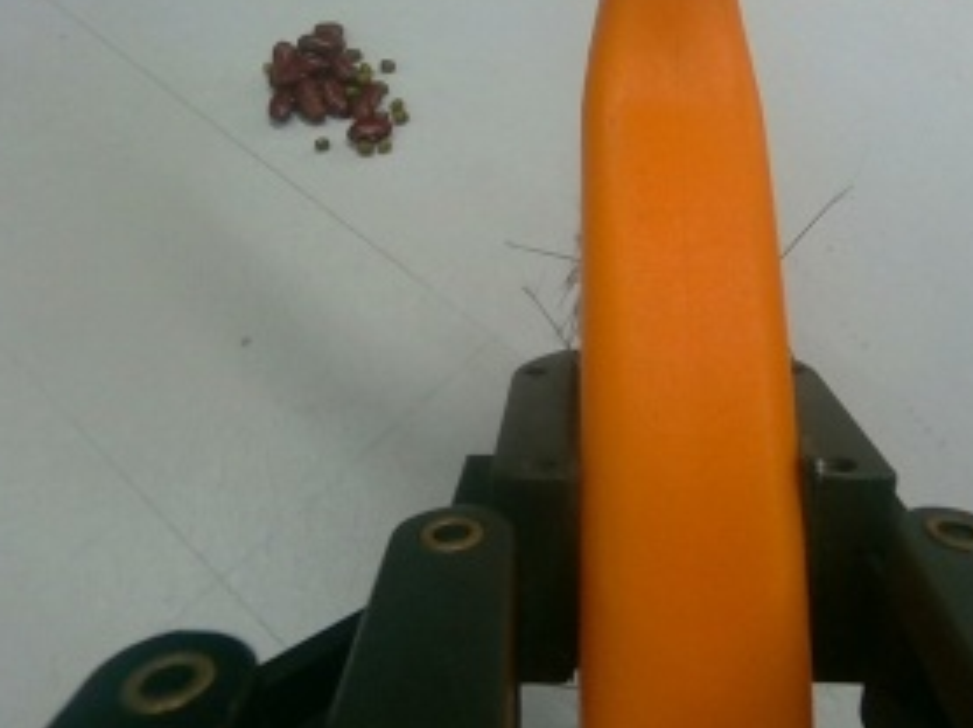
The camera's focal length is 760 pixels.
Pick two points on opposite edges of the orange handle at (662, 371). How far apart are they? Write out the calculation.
Real size ≈ 2.3 cm
Edges: (582, 371), (789, 371)
Size in the image = 789 - 582 = 207 px
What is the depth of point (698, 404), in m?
0.080
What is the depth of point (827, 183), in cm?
26.0
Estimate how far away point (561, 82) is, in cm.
27.8
